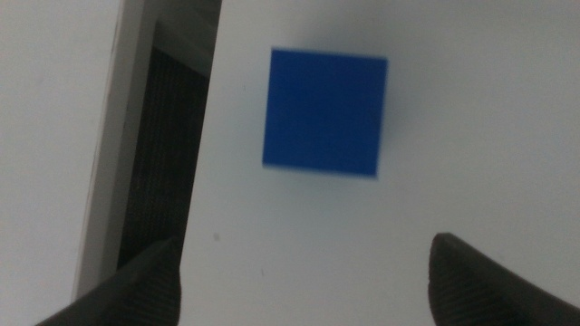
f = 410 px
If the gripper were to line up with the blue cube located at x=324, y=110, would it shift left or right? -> Right.
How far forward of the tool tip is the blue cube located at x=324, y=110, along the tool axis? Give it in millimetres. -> Roughly 79 millimetres ahead of the tips.
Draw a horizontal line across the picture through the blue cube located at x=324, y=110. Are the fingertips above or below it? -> In the picture, the fingertips are below the blue cube located at x=324, y=110.
